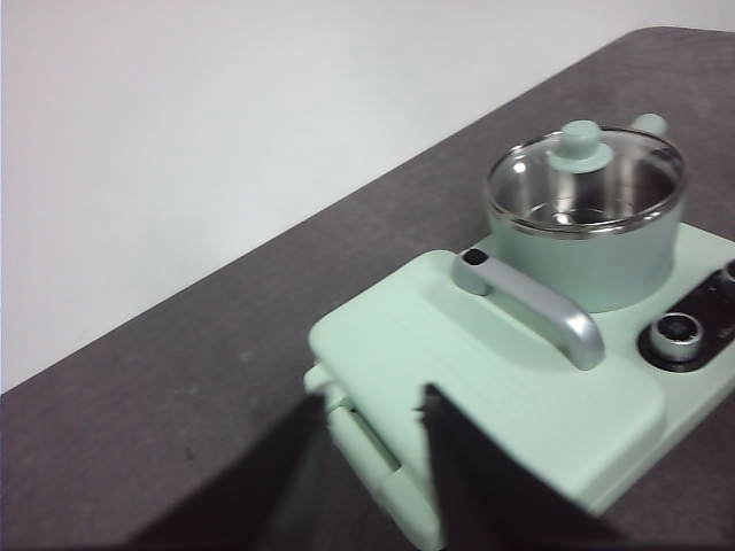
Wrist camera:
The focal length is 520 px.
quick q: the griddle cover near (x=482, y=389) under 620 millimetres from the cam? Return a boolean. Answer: true
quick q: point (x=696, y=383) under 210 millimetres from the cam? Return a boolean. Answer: false
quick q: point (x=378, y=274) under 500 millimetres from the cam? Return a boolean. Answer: false
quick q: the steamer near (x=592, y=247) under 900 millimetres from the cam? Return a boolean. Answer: true
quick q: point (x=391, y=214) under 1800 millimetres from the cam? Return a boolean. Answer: true
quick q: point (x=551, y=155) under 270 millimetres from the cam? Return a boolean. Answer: false
